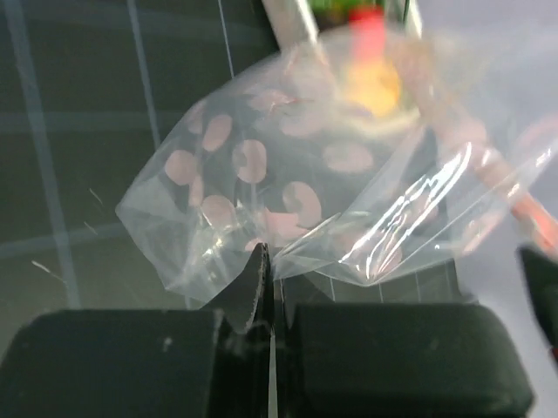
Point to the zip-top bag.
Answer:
(288,192)

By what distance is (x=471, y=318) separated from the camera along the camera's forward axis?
3.4 cm

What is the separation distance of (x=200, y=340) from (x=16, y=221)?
0.336 metres

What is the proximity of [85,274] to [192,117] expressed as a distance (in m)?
0.196

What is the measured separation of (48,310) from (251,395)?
313 mm

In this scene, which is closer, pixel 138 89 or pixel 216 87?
pixel 138 89

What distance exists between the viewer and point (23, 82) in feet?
0.975

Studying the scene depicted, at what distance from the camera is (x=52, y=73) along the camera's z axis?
31.1cm

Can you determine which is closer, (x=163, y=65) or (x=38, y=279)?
(x=38, y=279)

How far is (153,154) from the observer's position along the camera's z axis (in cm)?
35.9

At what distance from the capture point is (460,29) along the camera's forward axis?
66.8cm

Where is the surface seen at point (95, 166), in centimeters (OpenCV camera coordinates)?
(-17.7, -4.3, 32.7)

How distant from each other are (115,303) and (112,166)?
13.4 cm

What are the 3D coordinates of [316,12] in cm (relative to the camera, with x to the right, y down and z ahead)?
(4.4, -23.6, 40.4)

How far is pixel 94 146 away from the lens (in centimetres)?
32.8

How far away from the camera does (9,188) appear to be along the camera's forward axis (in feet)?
0.942

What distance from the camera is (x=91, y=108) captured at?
0.328 m

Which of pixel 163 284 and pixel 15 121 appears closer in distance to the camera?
pixel 15 121
